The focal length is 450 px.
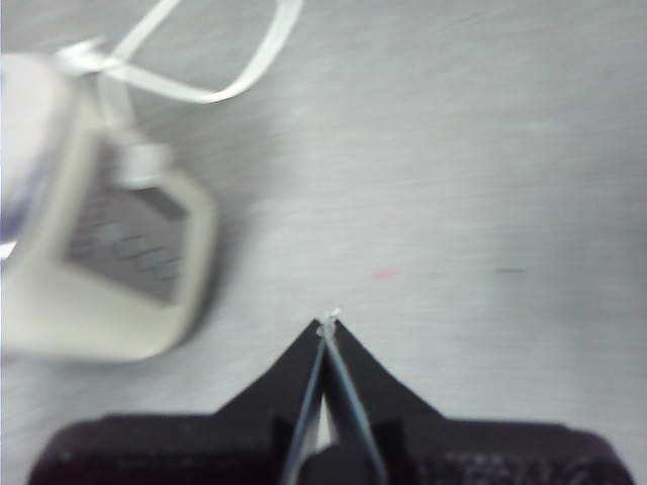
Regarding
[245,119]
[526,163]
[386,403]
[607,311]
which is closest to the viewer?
[386,403]

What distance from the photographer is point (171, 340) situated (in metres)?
0.344

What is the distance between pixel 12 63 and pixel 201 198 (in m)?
0.166

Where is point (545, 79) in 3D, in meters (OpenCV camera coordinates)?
(0.181, -0.137, 0.387)

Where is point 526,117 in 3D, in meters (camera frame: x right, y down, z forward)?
(0.160, -0.102, 0.377)

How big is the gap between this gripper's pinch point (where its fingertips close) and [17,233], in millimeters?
181

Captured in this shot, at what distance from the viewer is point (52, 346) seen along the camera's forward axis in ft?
0.946

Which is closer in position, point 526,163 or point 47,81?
point 47,81

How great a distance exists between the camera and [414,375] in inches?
12.61

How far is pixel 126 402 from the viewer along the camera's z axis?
362 mm

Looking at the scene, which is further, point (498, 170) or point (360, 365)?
point (498, 170)

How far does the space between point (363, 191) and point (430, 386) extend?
16.5 cm

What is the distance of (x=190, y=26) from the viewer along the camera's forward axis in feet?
1.699

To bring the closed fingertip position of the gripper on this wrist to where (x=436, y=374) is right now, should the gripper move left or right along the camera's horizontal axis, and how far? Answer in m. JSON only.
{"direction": "right", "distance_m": 0.072}

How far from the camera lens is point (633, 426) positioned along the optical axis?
279 millimetres

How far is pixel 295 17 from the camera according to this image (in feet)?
1.595

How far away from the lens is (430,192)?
0.372m

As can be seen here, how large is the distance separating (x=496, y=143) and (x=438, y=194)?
65mm

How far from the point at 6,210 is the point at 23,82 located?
80mm

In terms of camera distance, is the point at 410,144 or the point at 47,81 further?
the point at 410,144

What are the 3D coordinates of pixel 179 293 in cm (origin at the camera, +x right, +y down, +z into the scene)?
(-11.3, 3.9, 33.9)

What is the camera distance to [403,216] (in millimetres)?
369

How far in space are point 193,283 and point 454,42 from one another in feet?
1.043

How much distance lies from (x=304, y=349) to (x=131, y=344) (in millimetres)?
253

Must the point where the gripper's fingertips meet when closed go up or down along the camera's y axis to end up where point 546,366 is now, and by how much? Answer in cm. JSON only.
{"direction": "down", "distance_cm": 5.4}

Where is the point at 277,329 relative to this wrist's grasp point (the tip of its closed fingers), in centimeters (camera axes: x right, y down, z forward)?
(-4.3, 4.0, 23.3)

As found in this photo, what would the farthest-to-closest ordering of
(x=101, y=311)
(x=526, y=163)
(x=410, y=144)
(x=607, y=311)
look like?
(x=410, y=144)
(x=526, y=163)
(x=607, y=311)
(x=101, y=311)
